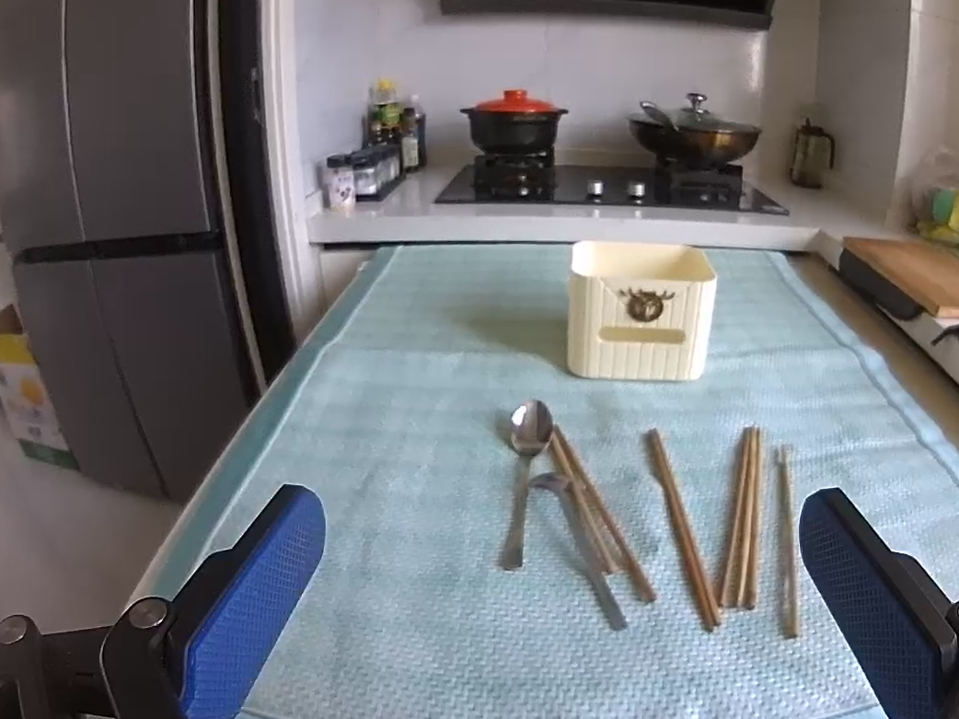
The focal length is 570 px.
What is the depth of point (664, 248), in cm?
69.9
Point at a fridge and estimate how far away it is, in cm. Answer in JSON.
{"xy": [105, 145], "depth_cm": 88.8}
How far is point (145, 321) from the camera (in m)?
1.06
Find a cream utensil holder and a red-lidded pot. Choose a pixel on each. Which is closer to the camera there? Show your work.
Cream utensil holder: at (642, 304), depth ≈ 60.3 cm
Red-lidded pot: at (514, 125), depth ≈ 119.1 cm
Comparison: 60.3 < 119.1
Closer to the camera: cream utensil holder
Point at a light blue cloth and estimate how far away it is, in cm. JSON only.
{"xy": [417, 669], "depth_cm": 31.3}
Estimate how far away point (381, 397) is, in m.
0.60
